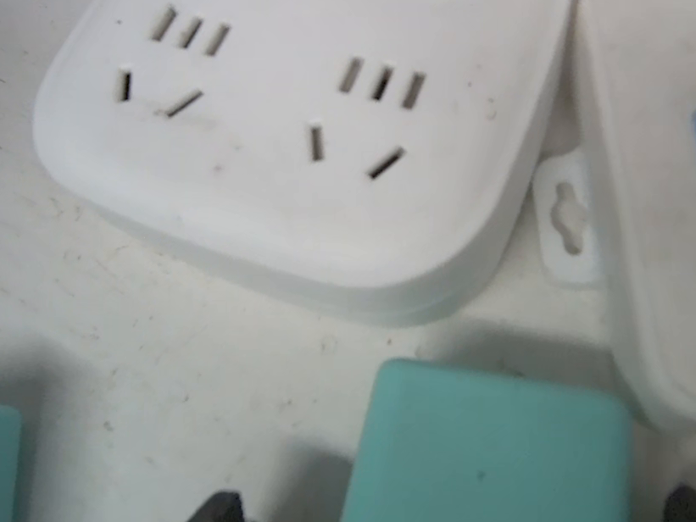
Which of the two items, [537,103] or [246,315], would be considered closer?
[537,103]

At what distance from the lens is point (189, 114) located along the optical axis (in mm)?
111

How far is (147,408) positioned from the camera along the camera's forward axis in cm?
12.9

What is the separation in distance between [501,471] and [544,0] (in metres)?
0.077

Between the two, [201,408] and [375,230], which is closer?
[375,230]

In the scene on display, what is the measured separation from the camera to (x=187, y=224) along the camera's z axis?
10.7cm

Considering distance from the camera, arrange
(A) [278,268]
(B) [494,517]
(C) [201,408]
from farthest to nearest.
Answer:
(C) [201,408], (A) [278,268], (B) [494,517]

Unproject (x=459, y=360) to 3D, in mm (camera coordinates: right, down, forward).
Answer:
(23, 18, 114)

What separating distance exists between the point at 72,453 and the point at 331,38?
0.092 meters

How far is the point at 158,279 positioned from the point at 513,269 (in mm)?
78

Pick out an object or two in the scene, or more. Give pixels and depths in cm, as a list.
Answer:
- teal plug (480, 485): 8.2 cm
- white square socket block (313, 69): 10.8 cm

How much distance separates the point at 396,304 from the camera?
0.334 feet

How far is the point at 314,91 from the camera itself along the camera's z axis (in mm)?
106

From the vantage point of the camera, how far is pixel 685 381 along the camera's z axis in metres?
0.076

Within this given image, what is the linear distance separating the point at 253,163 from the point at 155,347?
0.049m

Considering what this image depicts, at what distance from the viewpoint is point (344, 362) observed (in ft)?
0.395

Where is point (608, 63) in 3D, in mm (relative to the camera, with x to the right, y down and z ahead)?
(46, -33, 92)

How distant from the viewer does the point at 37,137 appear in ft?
0.392
